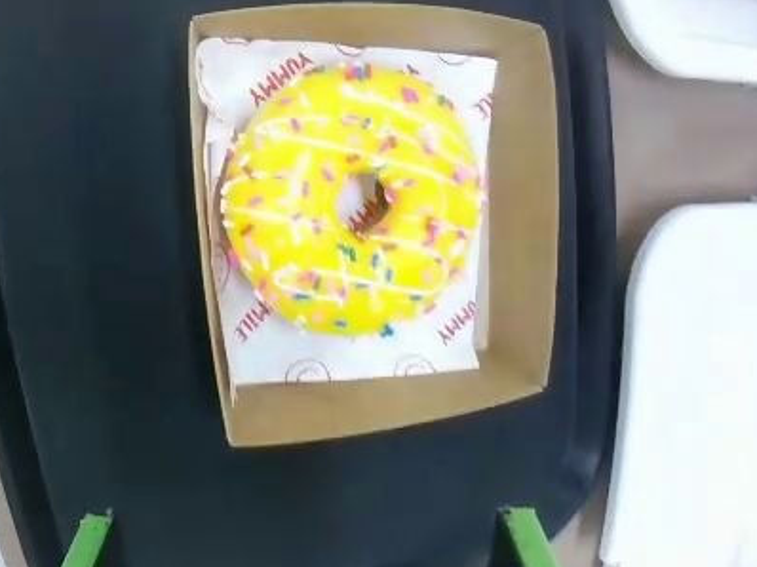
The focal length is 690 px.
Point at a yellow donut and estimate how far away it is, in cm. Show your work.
Pixel: (347, 120)
Edge pixels: (351, 67), (351, 333)
Span in the image = 333 - 67 = 266 px
True span ≈ 8.8 cm
Distance = focal length · true span / span in the image = 690 · 8.8 / 266 = 22.8 cm
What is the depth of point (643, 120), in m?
0.283
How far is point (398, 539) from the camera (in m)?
0.298
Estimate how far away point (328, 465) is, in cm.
28.0
